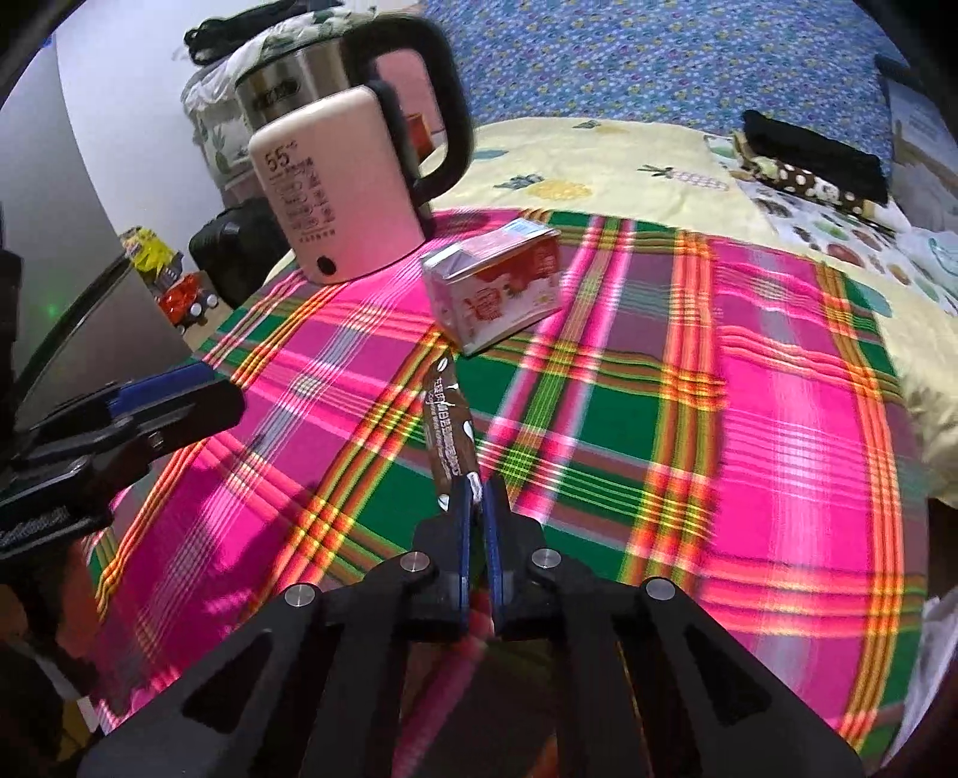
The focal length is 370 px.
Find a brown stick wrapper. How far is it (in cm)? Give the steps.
Pixel: (447, 417)
Endpoints: (425, 434), (474, 426)
Size in pixels = √((474 - 425)² + (434 - 426)²) = 50 px
True size ≈ 2.4 cm
Depth = focal length · true size / size in pixels = 370 · 2.4 / 50 = 17.8 cm
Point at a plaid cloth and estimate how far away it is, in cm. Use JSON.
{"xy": [703, 422], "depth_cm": 15.5}
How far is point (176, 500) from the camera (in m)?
0.186
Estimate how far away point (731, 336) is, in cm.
18.2
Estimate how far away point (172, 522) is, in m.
0.175
